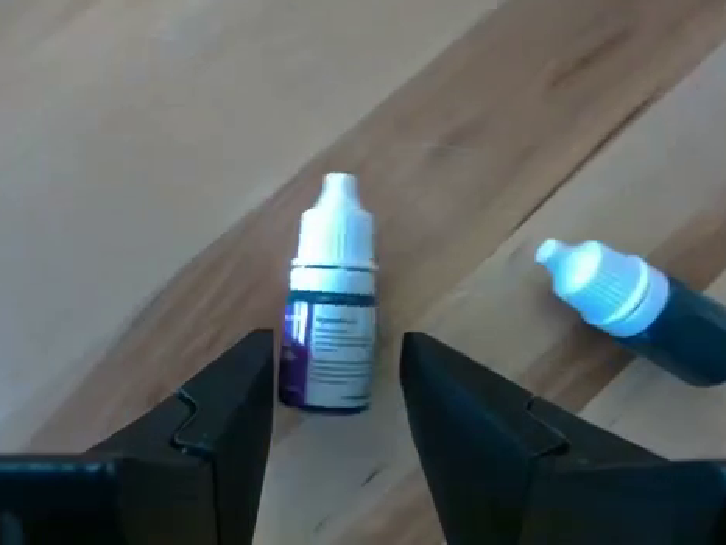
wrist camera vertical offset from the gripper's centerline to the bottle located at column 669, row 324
up: 6 mm
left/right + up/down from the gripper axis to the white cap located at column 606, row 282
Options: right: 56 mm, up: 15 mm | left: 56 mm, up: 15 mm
right: 56 mm, up: 15 mm
